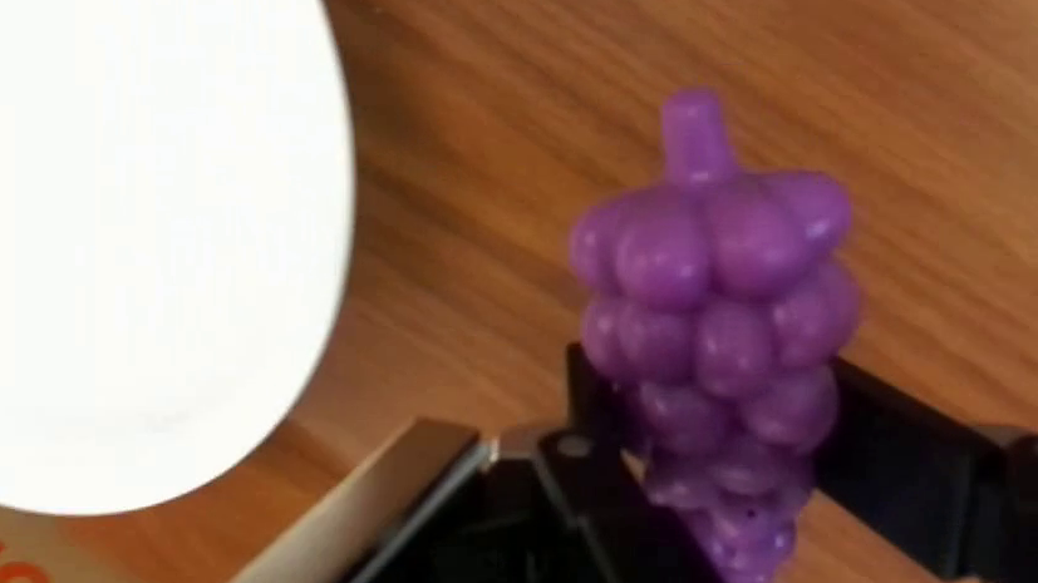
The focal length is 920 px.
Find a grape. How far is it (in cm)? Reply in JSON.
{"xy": [733, 325], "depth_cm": 14.8}
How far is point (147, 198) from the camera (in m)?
0.297
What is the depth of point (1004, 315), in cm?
25.2
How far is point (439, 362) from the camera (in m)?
0.299
